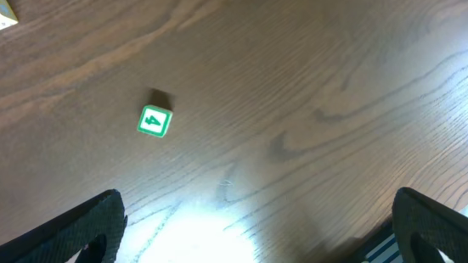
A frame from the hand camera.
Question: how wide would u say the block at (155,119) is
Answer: roughly 0.030 metres

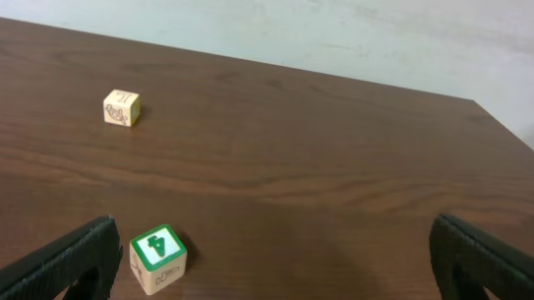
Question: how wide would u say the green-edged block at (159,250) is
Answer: roughly 0.028 metres

